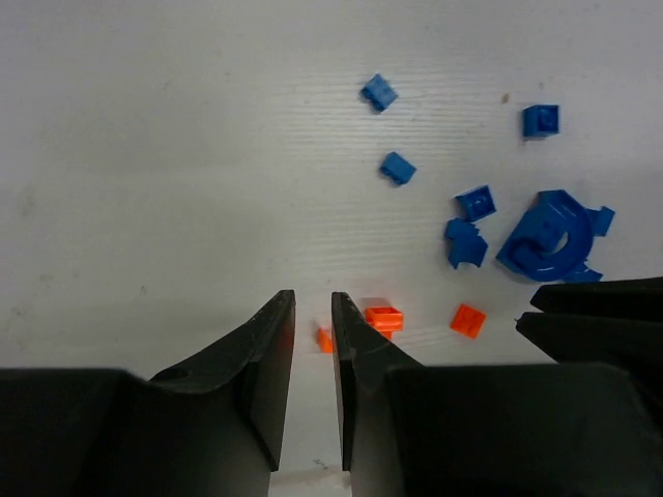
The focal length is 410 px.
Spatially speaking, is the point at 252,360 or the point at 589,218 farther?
the point at 589,218

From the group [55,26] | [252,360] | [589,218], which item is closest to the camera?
[252,360]

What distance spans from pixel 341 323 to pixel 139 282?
13.2 cm

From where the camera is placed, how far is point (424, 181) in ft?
0.73

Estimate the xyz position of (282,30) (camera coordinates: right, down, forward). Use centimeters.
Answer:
(-2.6, -11.1, 20.0)

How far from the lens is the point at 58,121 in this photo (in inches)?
7.23

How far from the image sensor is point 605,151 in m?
0.24

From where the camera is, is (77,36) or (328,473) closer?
(77,36)

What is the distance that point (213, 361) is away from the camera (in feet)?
0.27

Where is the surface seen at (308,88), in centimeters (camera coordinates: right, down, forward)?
(-1.3, -8.4, 20.5)

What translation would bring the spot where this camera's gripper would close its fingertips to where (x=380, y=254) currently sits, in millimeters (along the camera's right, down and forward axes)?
(31, -16, 70)

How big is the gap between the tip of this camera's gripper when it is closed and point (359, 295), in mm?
73

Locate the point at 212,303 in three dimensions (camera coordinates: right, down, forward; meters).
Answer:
(-0.061, 0.025, 0.204)

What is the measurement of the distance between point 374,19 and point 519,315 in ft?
0.61

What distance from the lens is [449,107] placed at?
0.723ft

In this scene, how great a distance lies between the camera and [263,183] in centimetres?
20.4

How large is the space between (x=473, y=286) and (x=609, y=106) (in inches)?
5.40

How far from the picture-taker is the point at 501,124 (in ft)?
0.75

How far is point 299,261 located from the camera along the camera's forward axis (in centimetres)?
21.1

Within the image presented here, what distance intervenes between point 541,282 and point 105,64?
260mm

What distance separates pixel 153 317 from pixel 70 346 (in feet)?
0.13

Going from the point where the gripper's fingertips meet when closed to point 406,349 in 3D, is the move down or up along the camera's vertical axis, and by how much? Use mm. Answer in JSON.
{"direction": "down", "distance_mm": 37}

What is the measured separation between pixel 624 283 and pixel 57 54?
10.36 inches

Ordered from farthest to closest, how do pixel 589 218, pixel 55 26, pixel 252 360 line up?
pixel 589 218
pixel 55 26
pixel 252 360

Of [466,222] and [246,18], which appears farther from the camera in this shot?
[466,222]

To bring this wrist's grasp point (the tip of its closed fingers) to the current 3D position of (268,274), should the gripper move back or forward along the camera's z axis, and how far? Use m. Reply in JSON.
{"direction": "forward", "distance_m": 0.059}

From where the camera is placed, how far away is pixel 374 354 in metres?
0.09
